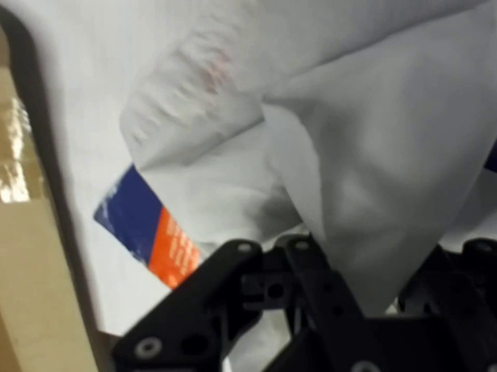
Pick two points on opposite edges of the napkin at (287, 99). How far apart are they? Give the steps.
Actual size ≈ 13.2 cm
Edge pixels: (160, 54), (481, 169)
Apparent size = √((481 − 160)² + (169 − 54)²) = 341 px
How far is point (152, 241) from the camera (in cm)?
19.2
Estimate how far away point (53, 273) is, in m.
0.196
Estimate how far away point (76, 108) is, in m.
0.178
